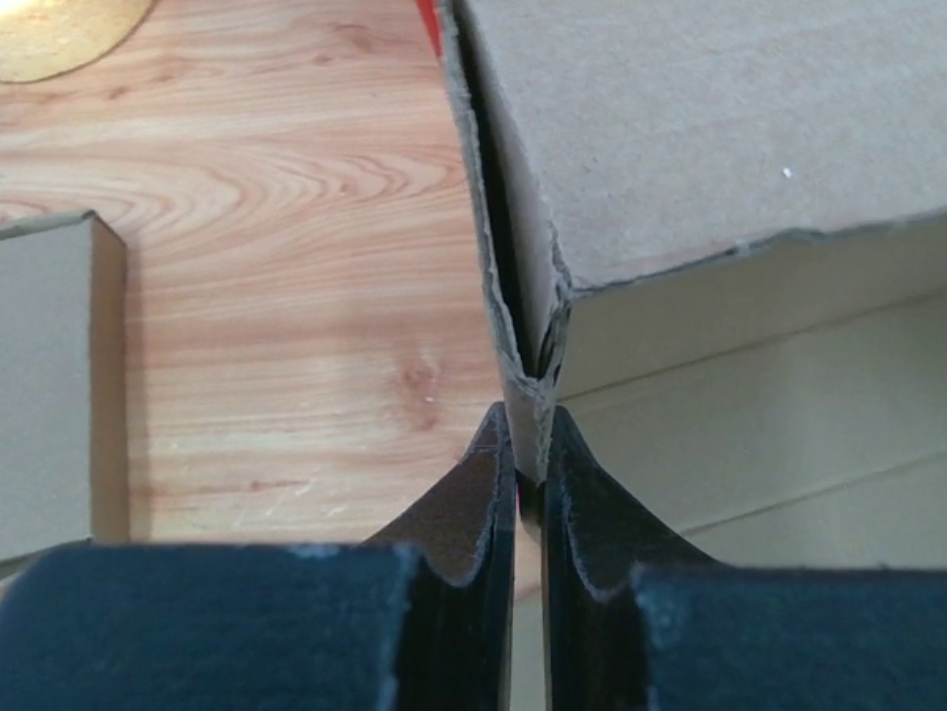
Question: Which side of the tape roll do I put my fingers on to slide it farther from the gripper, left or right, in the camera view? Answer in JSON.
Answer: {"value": "right"}

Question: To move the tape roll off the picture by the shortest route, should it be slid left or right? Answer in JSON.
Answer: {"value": "left"}

